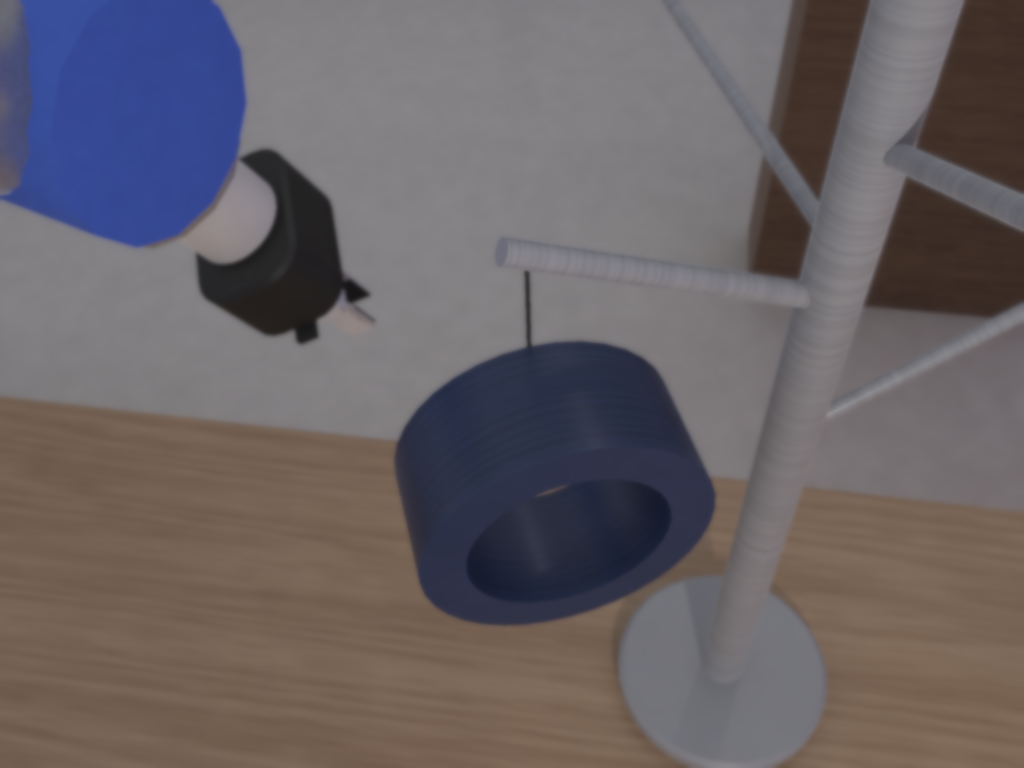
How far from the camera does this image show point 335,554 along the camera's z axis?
26.75 inches

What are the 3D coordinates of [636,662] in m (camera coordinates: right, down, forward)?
(0.075, 0.168, 0.608)

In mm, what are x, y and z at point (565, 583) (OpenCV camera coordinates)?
(21, 77, 391)

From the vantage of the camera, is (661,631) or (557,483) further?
(661,631)

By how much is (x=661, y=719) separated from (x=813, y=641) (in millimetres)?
108

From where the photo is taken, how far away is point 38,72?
1.140ft

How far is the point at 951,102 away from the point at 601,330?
2.472 ft

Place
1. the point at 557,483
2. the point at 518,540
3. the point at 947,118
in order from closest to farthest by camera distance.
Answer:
the point at 557,483, the point at 518,540, the point at 947,118

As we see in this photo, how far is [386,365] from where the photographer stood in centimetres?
200.4

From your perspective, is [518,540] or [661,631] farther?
[661,631]

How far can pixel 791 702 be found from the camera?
0.589m

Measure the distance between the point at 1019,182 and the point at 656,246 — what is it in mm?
721

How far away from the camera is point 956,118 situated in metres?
1.707

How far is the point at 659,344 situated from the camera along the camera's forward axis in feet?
6.617

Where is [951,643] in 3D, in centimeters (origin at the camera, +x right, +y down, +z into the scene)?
(27.2, 16.1, 62.4)

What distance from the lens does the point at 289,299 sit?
512 millimetres

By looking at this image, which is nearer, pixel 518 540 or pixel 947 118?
pixel 518 540

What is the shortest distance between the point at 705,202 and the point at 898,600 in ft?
5.744

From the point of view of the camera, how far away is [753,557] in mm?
489

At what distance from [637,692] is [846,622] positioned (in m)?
0.146

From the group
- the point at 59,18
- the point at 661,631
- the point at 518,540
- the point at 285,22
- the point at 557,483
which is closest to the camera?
the point at 557,483

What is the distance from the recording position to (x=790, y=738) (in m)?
0.575

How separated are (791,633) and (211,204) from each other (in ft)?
1.374
